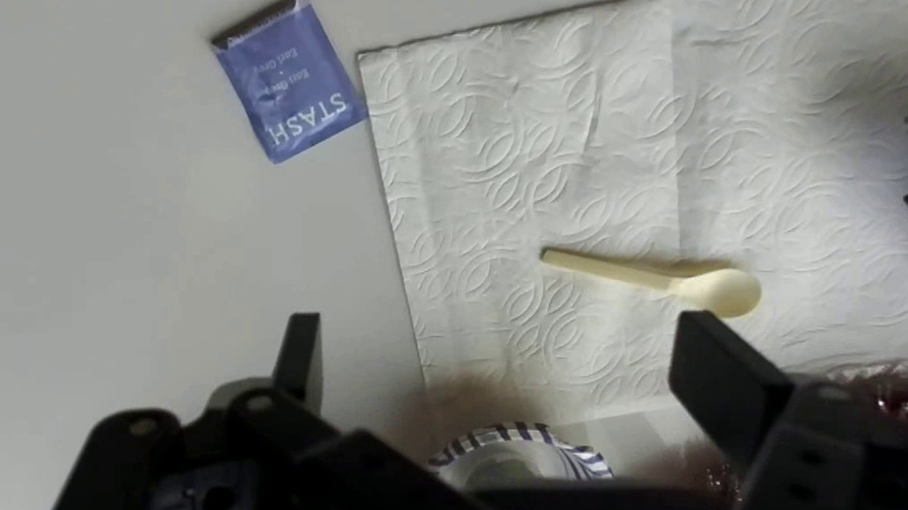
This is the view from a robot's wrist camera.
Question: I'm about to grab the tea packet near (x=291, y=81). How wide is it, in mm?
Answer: Roughly 61 mm.

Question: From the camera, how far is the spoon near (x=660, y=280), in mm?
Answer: Roughly 416 mm.

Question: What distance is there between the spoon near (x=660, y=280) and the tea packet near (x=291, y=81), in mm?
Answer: Roughly 259 mm.

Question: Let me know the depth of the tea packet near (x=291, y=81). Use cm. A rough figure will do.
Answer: Roughly 37 cm.

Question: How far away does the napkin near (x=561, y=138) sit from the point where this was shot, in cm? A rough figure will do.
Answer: Roughly 39 cm.

